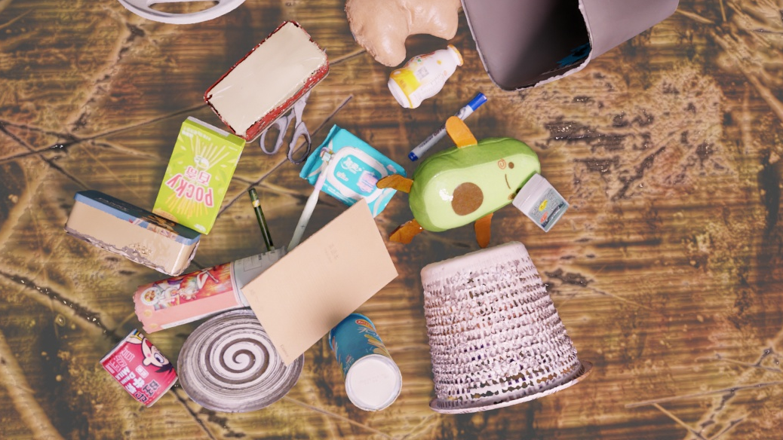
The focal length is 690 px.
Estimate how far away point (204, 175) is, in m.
0.942
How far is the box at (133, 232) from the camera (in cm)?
94.9
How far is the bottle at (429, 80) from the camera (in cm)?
99.9
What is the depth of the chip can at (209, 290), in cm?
96.7
